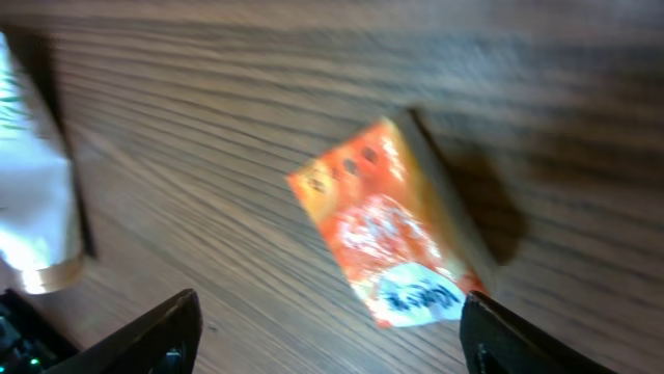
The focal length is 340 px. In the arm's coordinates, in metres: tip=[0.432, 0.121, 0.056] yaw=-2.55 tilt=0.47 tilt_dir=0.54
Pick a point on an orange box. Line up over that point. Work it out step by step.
Orange box: at (389, 234)
Spot straight below the gripper: (369, 252)
Error right in the image ≈ 0.006 m
Error up in the image ≈ 0.009 m
Image right, in the arm's axes = (cos(yaw), sin(yaw)) = (cos(-2.55), sin(-2.55)) = (-0.830, -0.558)
Image up, in the arm's axes = (-sin(yaw), cos(yaw)) = (0.558, -0.830)
Move = error right · image right + error up · image up = 0.006 · (-0.830, -0.558) + 0.009 · (0.558, -0.830) = (0.000, -0.011) m
Goal = tip + move = (0.432, 0.121) + (0.000, -0.011) = (0.432, 0.110) m
Distance to move = √(0.000² + (-0.011)²) = 0.011 m
Lined up already (within 0.02 m)? 0.011 < 0.02, so yes
